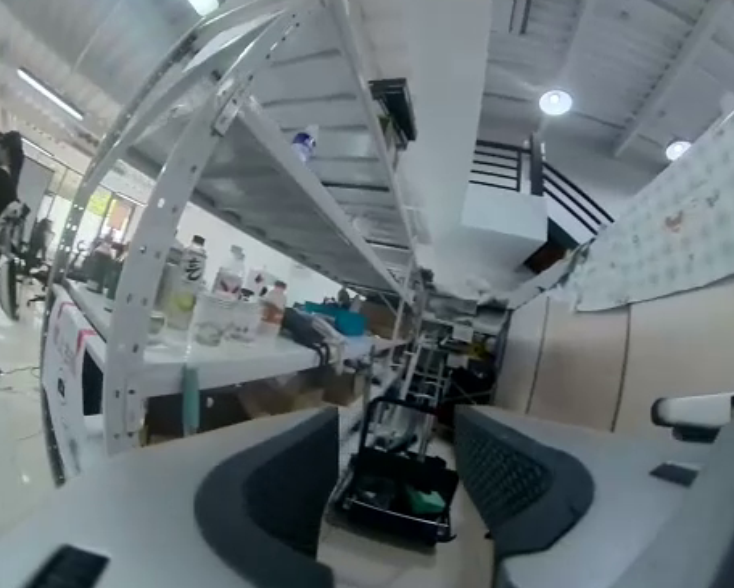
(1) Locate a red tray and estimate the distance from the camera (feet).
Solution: red tray not visible
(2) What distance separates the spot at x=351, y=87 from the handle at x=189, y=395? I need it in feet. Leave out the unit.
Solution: 2.9
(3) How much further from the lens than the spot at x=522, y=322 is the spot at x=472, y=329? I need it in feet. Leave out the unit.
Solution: 4.9
